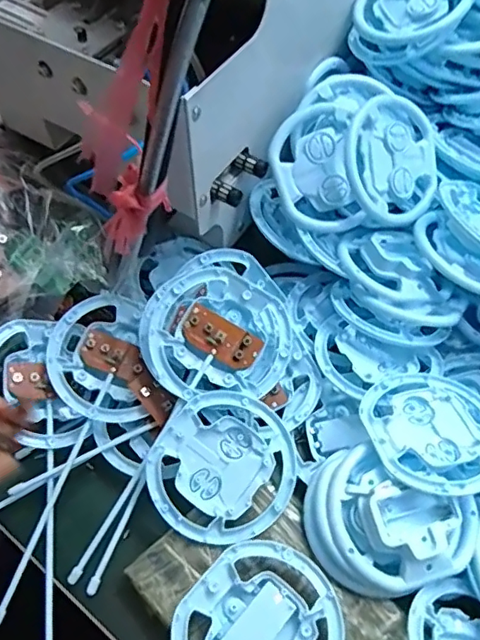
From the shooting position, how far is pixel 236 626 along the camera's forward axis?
32.9 cm

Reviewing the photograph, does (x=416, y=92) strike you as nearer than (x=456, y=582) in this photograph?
No

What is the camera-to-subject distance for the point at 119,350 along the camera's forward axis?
1.415 feet

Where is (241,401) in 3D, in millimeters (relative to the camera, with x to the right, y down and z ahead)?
(1, 61, 394)

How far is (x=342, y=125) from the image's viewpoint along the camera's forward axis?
1.522 feet

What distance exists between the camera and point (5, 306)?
1.415 feet

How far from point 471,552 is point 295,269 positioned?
0.940ft

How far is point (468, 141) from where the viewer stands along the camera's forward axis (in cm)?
53.2

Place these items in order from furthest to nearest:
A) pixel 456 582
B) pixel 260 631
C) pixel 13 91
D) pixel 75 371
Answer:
pixel 13 91 > pixel 75 371 > pixel 456 582 > pixel 260 631

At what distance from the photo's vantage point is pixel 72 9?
0.422 m

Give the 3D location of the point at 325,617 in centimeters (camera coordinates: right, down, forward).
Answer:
(5.4, 19.0, 32.9)

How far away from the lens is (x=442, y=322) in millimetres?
436

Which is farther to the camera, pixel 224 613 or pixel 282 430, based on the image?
pixel 282 430

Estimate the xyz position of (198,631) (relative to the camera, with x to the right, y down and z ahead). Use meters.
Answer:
(-0.028, 0.206, 0.340)

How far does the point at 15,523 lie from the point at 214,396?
0.181m

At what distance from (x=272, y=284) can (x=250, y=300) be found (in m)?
0.053

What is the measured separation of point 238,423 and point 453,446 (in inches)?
6.04

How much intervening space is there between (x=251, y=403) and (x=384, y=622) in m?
0.173

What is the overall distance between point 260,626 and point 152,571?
0.272 ft

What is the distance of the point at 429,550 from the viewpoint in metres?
0.333

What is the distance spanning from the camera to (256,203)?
0.503m

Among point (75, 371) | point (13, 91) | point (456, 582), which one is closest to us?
point (456, 582)

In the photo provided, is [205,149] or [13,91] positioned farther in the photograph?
[13,91]
